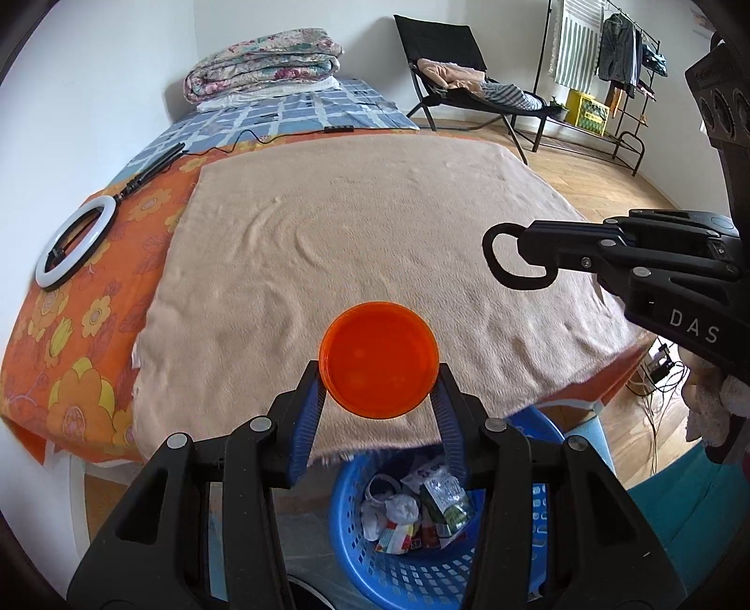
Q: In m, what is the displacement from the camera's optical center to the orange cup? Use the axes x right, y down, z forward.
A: (0.001, 0.025, 0.112)
